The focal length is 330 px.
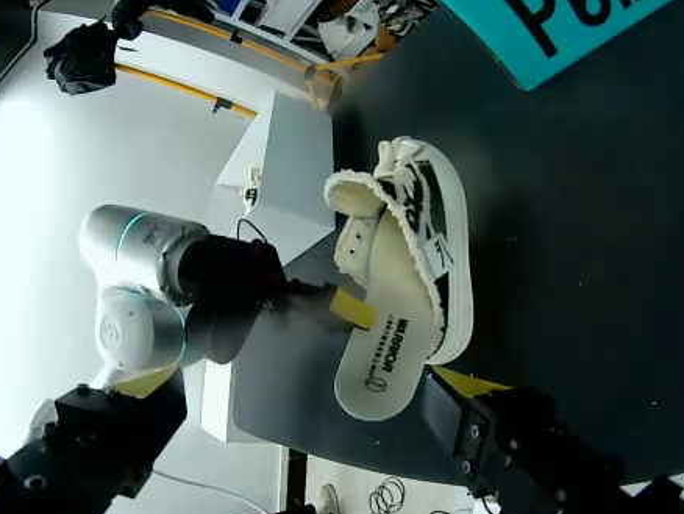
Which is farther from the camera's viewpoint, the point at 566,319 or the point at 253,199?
the point at 253,199

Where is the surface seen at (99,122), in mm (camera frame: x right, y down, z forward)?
(-1338, -769, 1357)

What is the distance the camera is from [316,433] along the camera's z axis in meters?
0.437

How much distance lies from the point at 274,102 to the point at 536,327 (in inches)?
22.23

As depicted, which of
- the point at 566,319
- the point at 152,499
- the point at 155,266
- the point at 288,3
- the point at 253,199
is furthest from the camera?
the point at 288,3

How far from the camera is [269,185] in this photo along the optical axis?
492 mm

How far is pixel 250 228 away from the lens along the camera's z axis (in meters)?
0.539

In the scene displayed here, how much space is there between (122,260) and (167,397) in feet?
0.950

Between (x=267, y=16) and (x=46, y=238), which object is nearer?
(x=46, y=238)

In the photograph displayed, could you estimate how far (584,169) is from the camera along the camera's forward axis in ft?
0.740

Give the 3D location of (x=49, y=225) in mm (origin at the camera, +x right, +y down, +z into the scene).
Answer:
(-1409, -158, 1120)

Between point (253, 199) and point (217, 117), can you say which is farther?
point (217, 117)

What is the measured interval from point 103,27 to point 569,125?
1.723 meters

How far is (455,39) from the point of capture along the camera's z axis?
39.4 centimetres

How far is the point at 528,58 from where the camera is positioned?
244mm

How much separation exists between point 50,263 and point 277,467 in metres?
1.592

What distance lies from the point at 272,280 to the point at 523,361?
9.27 inches

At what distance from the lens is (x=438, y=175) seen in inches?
13.05

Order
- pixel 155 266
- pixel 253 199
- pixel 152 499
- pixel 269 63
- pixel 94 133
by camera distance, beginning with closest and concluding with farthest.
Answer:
pixel 155 266, pixel 253 199, pixel 152 499, pixel 94 133, pixel 269 63

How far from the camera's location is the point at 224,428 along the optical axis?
1.082m

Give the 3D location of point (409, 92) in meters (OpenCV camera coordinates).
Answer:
(0.111, -0.255, 0.463)

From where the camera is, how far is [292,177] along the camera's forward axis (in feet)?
1.736

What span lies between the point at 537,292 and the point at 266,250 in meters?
0.245
